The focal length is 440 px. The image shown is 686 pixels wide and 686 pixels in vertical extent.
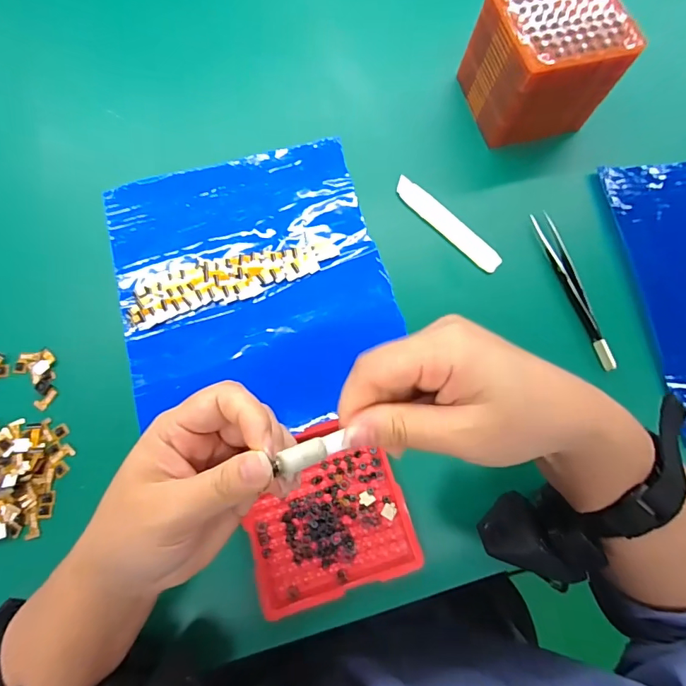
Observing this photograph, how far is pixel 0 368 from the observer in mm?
302

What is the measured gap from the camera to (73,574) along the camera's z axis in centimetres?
20.0

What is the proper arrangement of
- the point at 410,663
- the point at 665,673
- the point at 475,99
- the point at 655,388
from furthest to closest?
the point at 475,99, the point at 655,388, the point at 410,663, the point at 665,673

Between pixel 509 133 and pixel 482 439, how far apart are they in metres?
0.278

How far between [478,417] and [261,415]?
93 mm

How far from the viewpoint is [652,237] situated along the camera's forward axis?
1.128 feet

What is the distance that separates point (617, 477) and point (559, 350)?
0.130 m

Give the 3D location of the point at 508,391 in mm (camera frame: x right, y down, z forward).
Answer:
(67, 19, 179)

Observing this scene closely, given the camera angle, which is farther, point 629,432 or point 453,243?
point 453,243

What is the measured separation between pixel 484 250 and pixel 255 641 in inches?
12.10

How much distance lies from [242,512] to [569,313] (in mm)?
266

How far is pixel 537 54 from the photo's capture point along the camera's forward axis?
29.3cm

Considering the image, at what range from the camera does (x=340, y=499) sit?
0.929ft

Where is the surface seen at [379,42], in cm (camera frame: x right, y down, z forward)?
(3.4, -28.3, 40.2)

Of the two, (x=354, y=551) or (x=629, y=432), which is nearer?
(x=629, y=432)

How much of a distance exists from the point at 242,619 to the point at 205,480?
0.138 metres

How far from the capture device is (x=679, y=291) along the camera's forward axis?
1.092ft

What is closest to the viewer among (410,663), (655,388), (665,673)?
(665,673)

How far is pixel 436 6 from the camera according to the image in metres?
0.403

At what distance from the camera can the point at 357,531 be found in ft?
0.916

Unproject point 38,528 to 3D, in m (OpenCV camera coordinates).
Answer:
(-0.191, 0.116, 0.275)

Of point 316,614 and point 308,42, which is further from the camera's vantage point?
point 308,42

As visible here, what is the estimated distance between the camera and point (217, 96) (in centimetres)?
40.2
